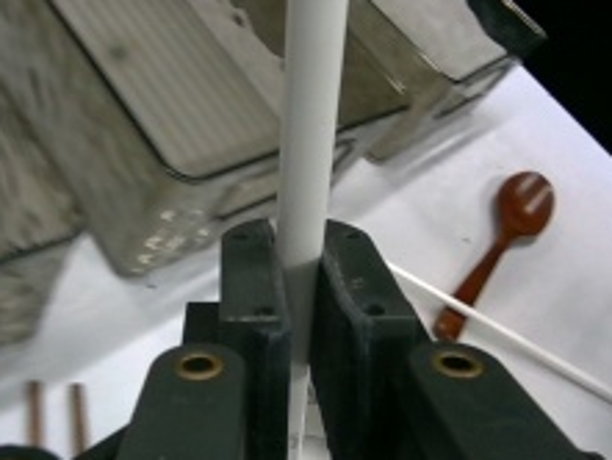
Question: Estimate depth: the spot at pixel (486, 225). Tell me briefly.
Answer: 42.1 centimetres or so.

Question: Tell me which of the spot at pixel (239, 37) and the spot at pixel (150, 231) is more distant from the lens. Tell me briefly.
Answer: The spot at pixel (239, 37) is deeper.

Question: Could you estimate how far the spot at pixel (369, 347) is from the camera? Tell me briefly.
Answer: It's roughly 7.6 centimetres from the lens.

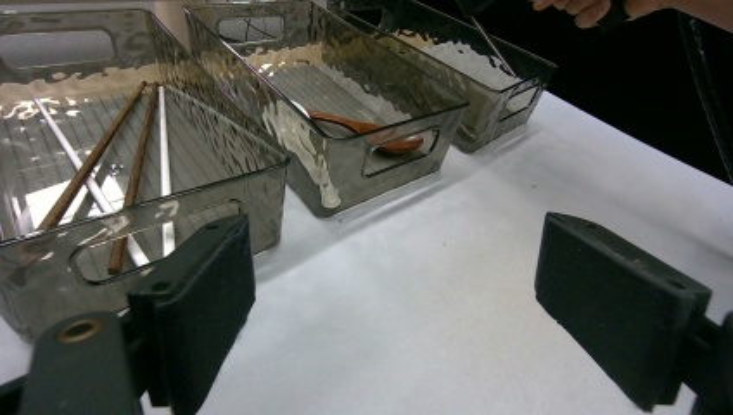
Question: Estimate depth: the spot at pixel (522, 213). Tell me briefly.
Answer: 35.8 centimetres or so.

Question: Tell me which of the spot at pixel (291, 351) and the spot at pixel (125, 128) is more distant from the lens. Tell me briefly.
Answer: The spot at pixel (125, 128) is deeper.

Question: Could you estimate how far the spot at pixel (656, 381) is from the camera? Tell me briefly.
Answer: It's roughly 6.9 centimetres from the lens.

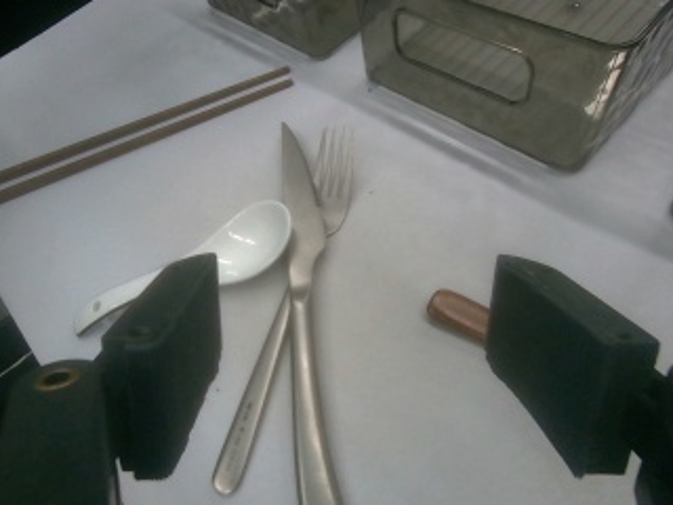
Question: Estimate depth: the spot at pixel (663, 120). Tell me briefly.
Answer: 25.6 centimetres or so.

Question: Tell me which of the spot at pixel (434, 413) and the spot at pixel (615, 352) is more distant from the lens. Tell me briefly.
Answer: The spot at pixel (434, 413) is deeper.

Question: Could you estimate how far the spot at pixel (425, 78) is from the camera? Tell me briefly.
Answer: It's roughly 27.0 centimetres from the lens.

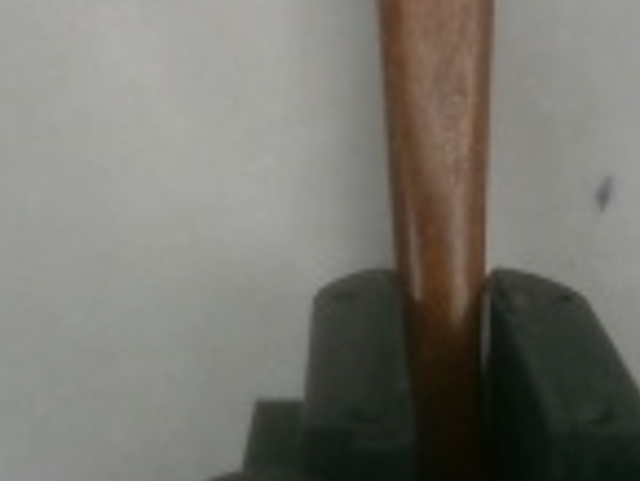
Question: Estimate depth: the spot at pixel (461, 249). Tell me briefly.
Answer: 9.2 centimetres or so.

Question: Tell me which of the spot at pixel (602, 447) and the spot at pixel (24, 412) is more distant from the lens. Tell me briefly.
Answer: The spot at pixel (24, 412) is deeper.

Question: Could you estimate how far the spot at pixel (116, 249) is from the camera? Tell me briefly.
Answer: It's roughly 12.7 centimetres from the lens.

